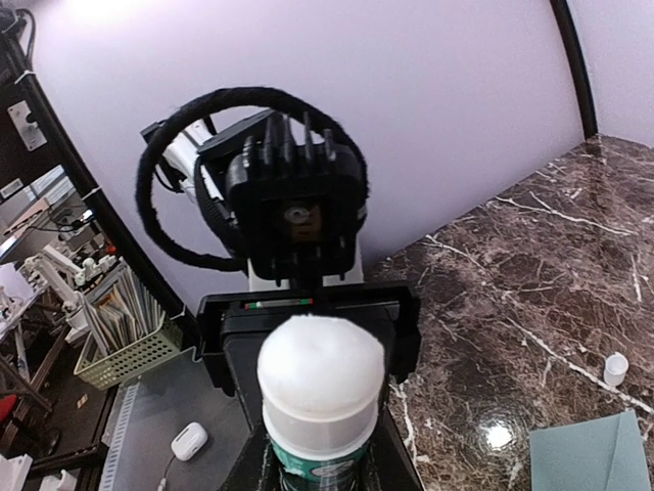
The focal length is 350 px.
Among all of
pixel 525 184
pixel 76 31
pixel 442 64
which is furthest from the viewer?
pixel 525 184

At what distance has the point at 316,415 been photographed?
0.160 feet

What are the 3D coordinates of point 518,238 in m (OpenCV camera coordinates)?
(0.314, -0.012, 0.487)

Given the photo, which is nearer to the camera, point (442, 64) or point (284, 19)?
point (284, 19)

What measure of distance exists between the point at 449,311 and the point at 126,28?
655 mm

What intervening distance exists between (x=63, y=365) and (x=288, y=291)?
13.130ft

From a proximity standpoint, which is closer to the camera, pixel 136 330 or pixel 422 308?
pixel 422 308

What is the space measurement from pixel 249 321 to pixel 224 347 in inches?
0.61

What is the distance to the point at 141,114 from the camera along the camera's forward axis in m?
0.495

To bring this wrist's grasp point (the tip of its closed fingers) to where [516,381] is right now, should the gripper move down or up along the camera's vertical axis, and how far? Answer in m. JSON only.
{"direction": "down", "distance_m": 0.090}

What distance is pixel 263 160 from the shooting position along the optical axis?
0.290ft

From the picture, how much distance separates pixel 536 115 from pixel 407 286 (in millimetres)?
705

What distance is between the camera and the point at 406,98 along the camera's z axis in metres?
0.565

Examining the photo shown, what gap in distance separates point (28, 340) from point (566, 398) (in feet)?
13.875

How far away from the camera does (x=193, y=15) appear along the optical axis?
0.450 meters

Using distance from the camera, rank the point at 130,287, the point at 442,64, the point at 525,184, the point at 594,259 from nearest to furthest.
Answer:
1. the point at 594,259
2. the point at 442,64
3. the point at 525,184
4. the point at 130,287

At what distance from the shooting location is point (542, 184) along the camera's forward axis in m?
0.565

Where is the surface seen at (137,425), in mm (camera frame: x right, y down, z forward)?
(-327, 323, 522)

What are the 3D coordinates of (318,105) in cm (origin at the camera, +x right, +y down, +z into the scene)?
(0.1, -23.0, 54.3)

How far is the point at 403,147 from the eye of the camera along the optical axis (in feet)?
1.963

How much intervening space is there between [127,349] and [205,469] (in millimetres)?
353

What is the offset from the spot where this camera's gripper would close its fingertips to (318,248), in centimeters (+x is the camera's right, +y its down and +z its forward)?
(0.0, -5.1, 1.6)

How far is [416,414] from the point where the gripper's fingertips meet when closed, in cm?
30.0

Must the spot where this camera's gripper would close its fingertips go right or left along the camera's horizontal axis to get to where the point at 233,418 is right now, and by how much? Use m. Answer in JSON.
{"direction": "left", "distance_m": 0.121}

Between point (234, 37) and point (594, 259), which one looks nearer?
point (594, 259)

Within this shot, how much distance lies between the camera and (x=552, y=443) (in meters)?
0.234

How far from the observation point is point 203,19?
45.6cm
